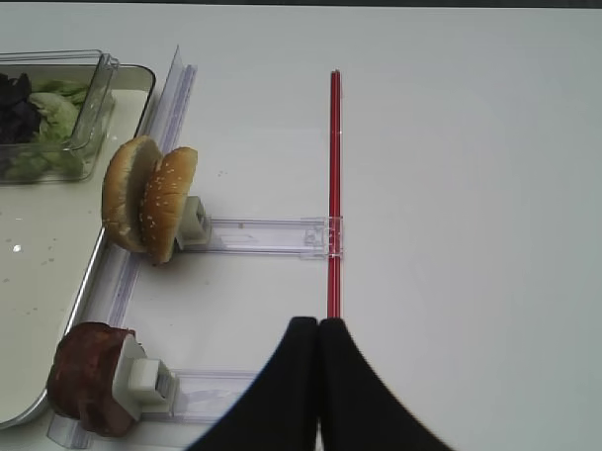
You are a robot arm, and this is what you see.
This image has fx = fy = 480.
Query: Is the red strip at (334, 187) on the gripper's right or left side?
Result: right
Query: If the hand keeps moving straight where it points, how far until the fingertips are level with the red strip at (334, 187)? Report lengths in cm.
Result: 32.6 cm
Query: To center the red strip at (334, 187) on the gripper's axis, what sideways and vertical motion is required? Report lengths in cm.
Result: right by 1.7 cm, then down by 5.9 cm
